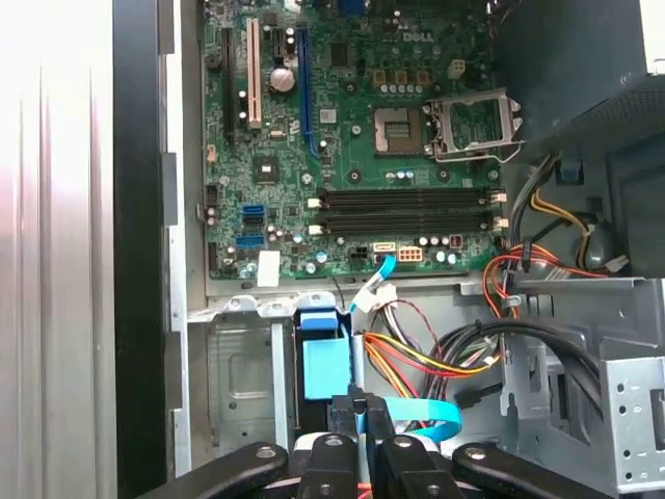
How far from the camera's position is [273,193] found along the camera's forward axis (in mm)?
329

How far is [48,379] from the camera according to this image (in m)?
0.322

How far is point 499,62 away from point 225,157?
0.803ft

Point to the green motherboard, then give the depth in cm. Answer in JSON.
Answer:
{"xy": [353, 136], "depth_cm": 33.9}

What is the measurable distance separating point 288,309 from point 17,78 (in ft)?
1.085

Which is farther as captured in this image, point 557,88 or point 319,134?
point 319,134

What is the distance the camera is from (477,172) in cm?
34.6

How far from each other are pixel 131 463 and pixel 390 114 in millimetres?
296

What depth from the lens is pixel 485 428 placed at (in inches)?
13.59

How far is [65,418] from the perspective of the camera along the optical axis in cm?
32.1

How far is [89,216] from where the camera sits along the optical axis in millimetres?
334

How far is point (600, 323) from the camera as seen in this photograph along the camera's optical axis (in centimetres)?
24.1

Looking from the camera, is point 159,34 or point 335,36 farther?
point 335,36

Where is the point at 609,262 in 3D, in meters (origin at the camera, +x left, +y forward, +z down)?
(-0.237, 0.349, 0.006)

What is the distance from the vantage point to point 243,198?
0.326m

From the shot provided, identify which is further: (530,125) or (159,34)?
(530,125)

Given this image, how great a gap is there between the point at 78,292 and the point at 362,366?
257 millimetres

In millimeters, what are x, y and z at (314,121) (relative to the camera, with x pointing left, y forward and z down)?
(15, 336, -110)
